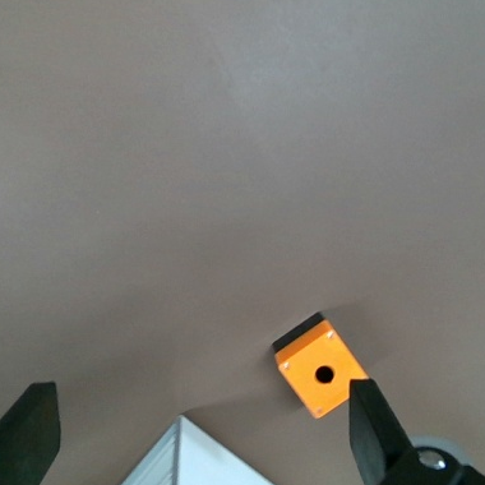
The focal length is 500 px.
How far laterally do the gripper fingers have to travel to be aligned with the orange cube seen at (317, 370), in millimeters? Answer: right: 103
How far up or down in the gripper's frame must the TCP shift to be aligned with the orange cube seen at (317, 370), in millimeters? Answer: down: 161
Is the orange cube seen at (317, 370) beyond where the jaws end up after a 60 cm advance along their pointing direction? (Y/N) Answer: N.
